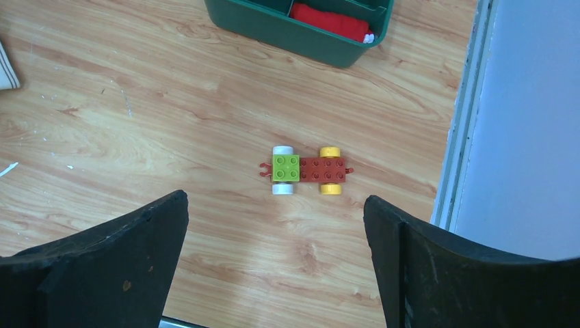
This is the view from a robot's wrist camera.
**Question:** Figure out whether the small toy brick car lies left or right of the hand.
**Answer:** right

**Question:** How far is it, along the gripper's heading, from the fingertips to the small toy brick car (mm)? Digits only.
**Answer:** 150

